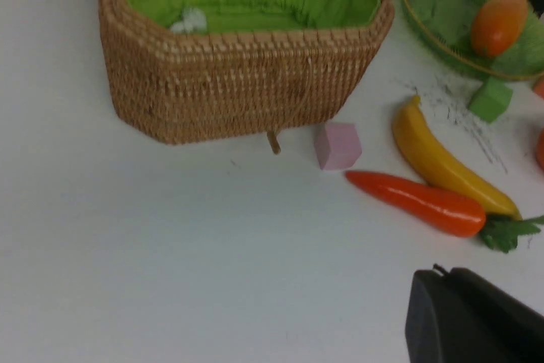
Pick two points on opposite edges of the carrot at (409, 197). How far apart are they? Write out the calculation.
Physical span ~ 14.7 cm
Edge pixels: (344, 174), (483, 224)
Apparent span = sqrt((483 - 344)**2 + (224 - 174)**2) = 148 px
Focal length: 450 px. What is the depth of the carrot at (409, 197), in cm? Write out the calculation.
Depth = focal length * physical span / apparent span = 450 * 14.7 / 148 = 44.7 cm
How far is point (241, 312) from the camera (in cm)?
40.1
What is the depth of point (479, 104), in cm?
57.2
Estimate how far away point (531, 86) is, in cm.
65.2
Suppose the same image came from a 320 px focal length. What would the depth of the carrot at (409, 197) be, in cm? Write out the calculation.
Depth = focal length * physical span / apparent span = 320 * 14.7 / 148 = 31.8 cm
